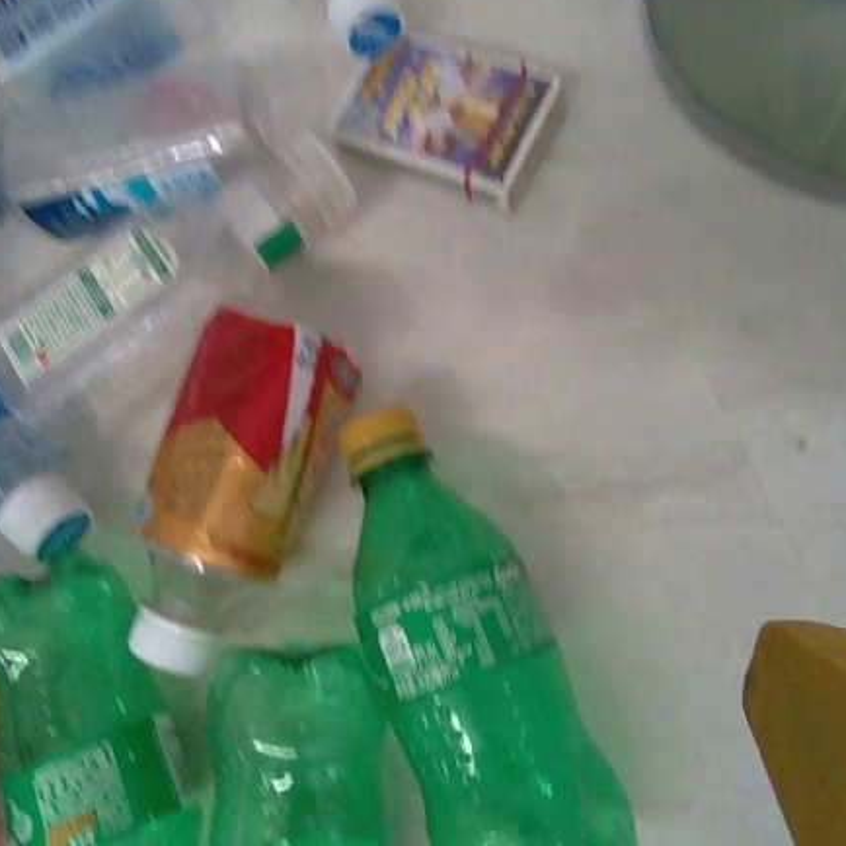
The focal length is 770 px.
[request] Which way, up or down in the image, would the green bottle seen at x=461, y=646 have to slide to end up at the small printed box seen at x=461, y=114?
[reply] up
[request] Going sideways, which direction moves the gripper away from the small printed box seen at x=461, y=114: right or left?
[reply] left
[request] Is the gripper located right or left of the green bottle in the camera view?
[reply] left
